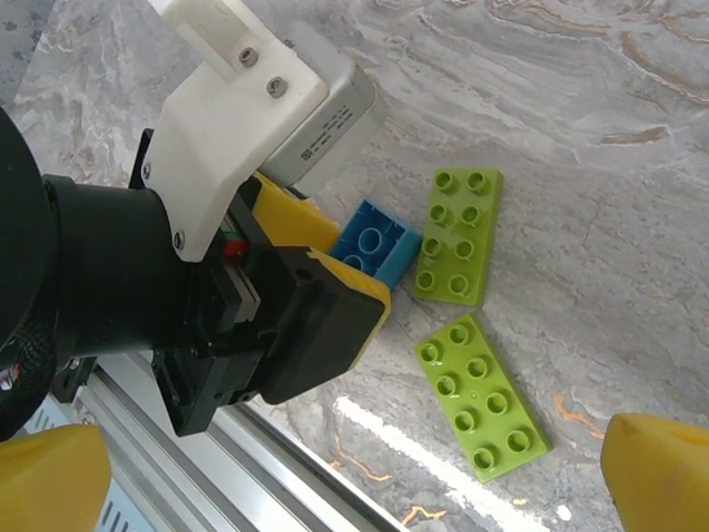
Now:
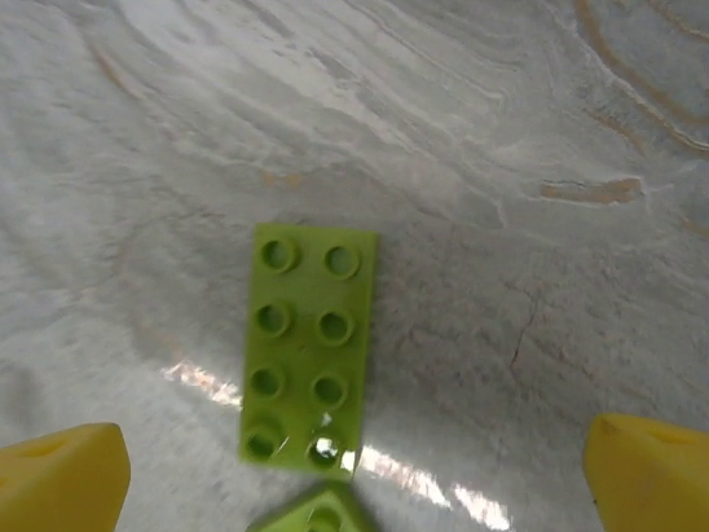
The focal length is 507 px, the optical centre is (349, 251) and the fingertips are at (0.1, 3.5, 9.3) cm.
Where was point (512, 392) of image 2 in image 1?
[585, 259]
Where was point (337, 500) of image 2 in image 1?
[470, 318]
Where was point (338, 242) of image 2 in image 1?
[476, 172]
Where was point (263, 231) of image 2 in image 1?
[437, 170]
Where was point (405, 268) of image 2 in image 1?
[519, 192]
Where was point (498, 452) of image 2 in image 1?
[576, 297]
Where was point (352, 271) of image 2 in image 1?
[482, 185]
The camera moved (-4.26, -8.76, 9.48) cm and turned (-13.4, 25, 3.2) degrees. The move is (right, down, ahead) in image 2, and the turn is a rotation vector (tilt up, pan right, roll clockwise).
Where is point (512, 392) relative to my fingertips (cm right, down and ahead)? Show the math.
Same point in image 1: (585, 259)
Lens distortion: small
Corrected for the turn = (585, 259) rotated by (13.4, -25, -3.2) degrees = (347, 135)
Shift in y = 135 - 392 = -257 px
Pixels from centre = 135 - 251 = -116 px
Depth = (focal length * move down - pixels from centre * move ahead) / shift = (507 * (-8.76) - (-116) * 9.48) / (-257) = (-4441.32 - (-1099.68)) / (-257) = -3341.64 / (-257) = 13.0 cm
Right of the camera = (x - centre x) * depth / focal length = (512 - 349) * 13.0 / 507 = 4.2 cm
Down from the camera = (y - centre y) * depth / focal length = (392 - 251) * 13.0 / 507 = 3.6 cm
From the fingertips = (right, down, depth) - fingertips = (4.2, 3.6, 13.0) - (0.1, 3.5, 9.3) = (4.1, 0.1, 3.7) cm
Between the fingers? no
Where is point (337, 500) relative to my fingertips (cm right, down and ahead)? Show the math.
Same point in image 1: (470, 318)
Lens distortion: small
Corrected for the turn = (470, 318) rotated by (13.4, -25, -3.2) degrees = (244, 196)
Shift in y = 196 - 500 = -304 px
Pixels from centre = 196 - 251 = -55 px
Depth = (focal length * move down - pixels from centre * move ahead) / shift = (507 * (-8.76) - (-55) * 9.48) / (-304) = (-4441.32 - (-521.4)) / (-304) = -3919.92 / (-304) = 12.9 cm
Right of the camera = (x - centre x) * depth / focal length = (337 - 349) * 12.9 / 507 = -0.3 cm
Down from the camera = (y - centre y) * depth / focal length = (500 - 251) * 12.9 / 507 = 6.3 cm
From the fingertips = (right, down, depth) - fingertips = (-0.3, 6.3, 12.9) - (0.1, 3.5, 9.3) = (-0.4, 2.8, 3.6) cm
Between the fingers? no
